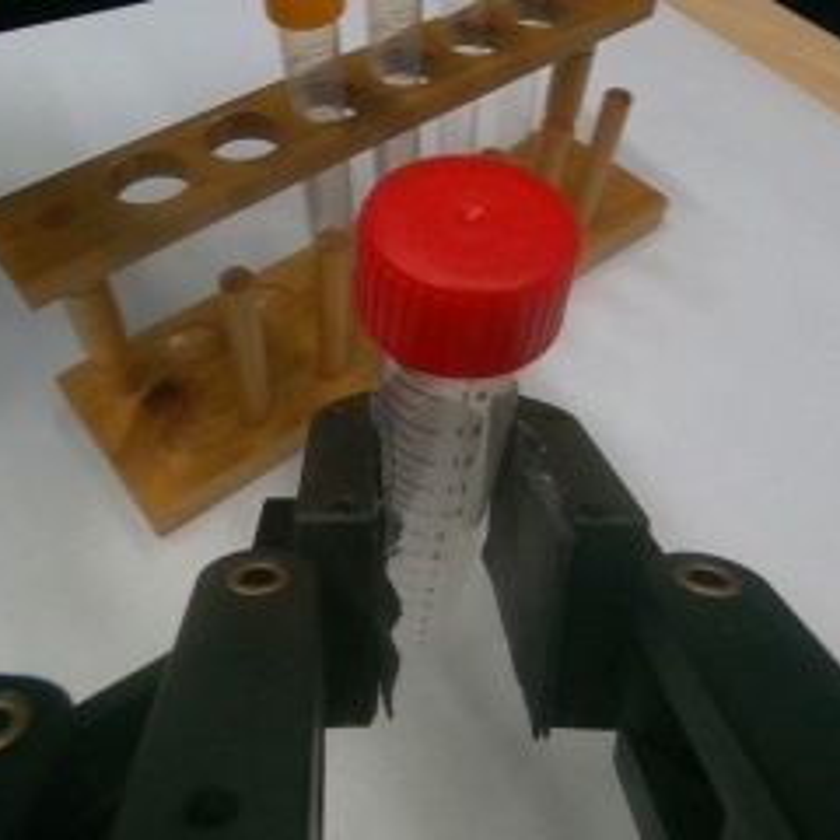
Q: Tell me which way the brown wooden test-tube rack at (197, 393) should move sideways to be centred in the frame.
[A] left
[B] right
A: [B]
Q: Camera directions only: what left/right, up/down and forward/back move takes the red cap at (470, 232) to the brown wooden test-tube rack at (197, 393)?
[A] left by 6.2 cm, then down by 0.6 cm, then forward by 19.1 cm
[B] right by 6.2 cm, then down by 0.6 cm, then forward by 19.1 cm
A: [A]
Q: Does the red cap at (470, 232) measure under 3 cm across?
[A] No
[B] Yes
A: [B]
